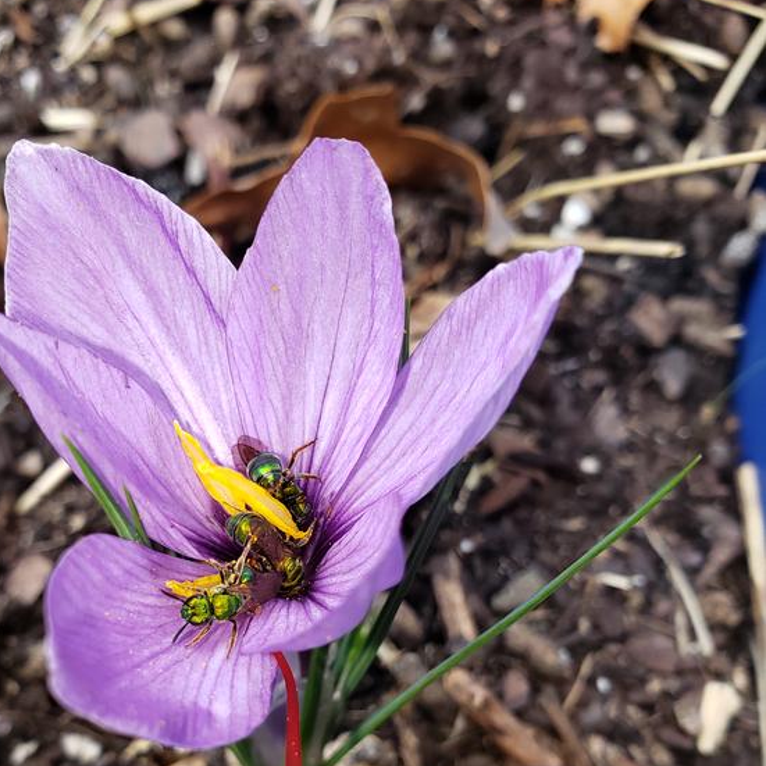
Prompt: Estimate depth: the crocus petal at column 320, row 312. (Unit: inches) No need to be exact. Return JSON.
Response: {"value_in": 8}

Prompt: What distance is the purple crocus flower at column 225, row 385 from the camera at in inches? No need to be exact. Return JSON.
Response: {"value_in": 8}

Prompt: What distance is point column 477, row 321 from the camera at in inches? No need to be exact. Return JSON.
Response: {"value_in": 7}

Prompt: Report the depth value at the narrow grass-like leaf at column 501, row 623. (Unit: inches) No need to be exact. Return JSON.
Response: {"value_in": 7}

Prompt: What's the distance from my viewpoint to point column 738, row 228 in inches? No need to be exact. Return JSON.
Response: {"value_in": 12}

Prompt: Please report the distance between the lens and point column 237, row 216. (Unit: inches) No need to be exact. Return JSON.
Response: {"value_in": 11}

Prompt: How far apart are point column 237, row 216 and the crocus petal at column 320, row 312 in real space, point to point in inches? No need to be exact. Return JSON.
Response: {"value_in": 4}

